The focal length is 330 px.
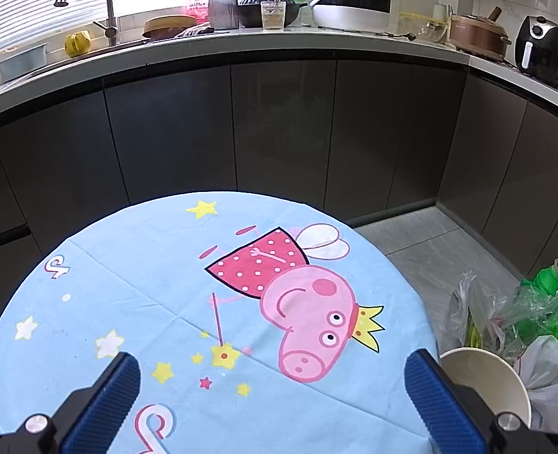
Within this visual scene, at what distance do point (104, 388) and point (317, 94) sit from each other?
1.02 metres

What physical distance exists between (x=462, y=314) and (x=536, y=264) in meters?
0.57

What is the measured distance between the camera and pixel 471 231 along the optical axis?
4.514 feet

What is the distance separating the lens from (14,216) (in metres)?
0.74

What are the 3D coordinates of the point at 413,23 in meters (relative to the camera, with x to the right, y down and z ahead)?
(0.723, -1.124, 1.427)

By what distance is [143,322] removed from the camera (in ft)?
1.12

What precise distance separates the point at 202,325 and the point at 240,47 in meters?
0.74

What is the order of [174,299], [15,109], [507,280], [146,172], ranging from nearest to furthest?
[174,299]
[15,109]
[146,172]
[507,280]

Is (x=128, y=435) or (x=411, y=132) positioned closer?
(x=128, y=435)

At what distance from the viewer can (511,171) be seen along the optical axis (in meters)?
1.09

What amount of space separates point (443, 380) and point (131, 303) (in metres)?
0.37

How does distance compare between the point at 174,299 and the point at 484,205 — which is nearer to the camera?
the point at 174,299

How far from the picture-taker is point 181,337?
12.94 inches

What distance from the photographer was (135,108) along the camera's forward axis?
764 mm

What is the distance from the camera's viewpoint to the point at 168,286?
0.39m

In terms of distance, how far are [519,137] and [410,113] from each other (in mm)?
465

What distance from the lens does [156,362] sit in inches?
11.86

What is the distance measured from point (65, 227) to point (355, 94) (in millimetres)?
1013

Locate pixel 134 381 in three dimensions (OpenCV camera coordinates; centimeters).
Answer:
(-4.8, 4.9, 9.1)

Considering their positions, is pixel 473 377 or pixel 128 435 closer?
pixel 128 435

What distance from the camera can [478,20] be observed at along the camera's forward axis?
1.05 meters

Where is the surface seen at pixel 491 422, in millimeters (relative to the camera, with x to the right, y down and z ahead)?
(55, 48, 60)

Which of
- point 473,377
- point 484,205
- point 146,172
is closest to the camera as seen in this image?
point 473,377
